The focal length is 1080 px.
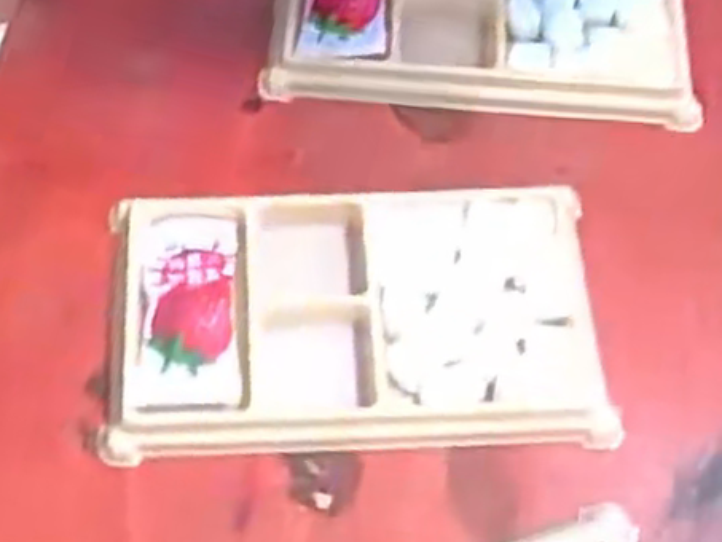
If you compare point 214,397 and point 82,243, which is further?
point 82,243

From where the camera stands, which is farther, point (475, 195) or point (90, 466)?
point (475, 195)

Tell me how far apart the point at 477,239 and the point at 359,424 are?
0.067m

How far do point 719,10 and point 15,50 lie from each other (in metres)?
0.248

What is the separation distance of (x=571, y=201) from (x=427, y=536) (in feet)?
0.358

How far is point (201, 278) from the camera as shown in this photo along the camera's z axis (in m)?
0.304

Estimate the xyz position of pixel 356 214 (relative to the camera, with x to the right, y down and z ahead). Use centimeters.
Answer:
(-0.2, -1.7, 31.7)

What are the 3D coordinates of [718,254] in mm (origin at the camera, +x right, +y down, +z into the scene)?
(106, -5, 332)

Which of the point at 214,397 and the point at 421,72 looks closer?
the point at 214,397

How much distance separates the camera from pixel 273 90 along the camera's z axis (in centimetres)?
34.6

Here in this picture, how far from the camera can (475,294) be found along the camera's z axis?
1.016ft

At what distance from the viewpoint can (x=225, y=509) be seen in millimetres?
285

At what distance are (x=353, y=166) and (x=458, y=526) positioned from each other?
0.372 feet

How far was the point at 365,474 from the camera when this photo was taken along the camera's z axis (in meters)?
0.291

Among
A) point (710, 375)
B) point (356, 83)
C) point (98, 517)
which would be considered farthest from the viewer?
point (356, 83)

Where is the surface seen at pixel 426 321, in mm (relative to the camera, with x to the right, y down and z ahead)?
(18, 14, 305)

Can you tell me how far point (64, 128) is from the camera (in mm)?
336

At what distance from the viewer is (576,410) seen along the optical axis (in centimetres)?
29.3

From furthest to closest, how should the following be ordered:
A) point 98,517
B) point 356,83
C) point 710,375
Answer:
point 356,83 → point 710,375 → point 98,517

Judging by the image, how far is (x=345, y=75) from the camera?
0.343 metres

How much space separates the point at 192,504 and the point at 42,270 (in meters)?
0.085

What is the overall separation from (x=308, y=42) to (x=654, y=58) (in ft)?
0.362

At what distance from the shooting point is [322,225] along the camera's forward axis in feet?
1.054
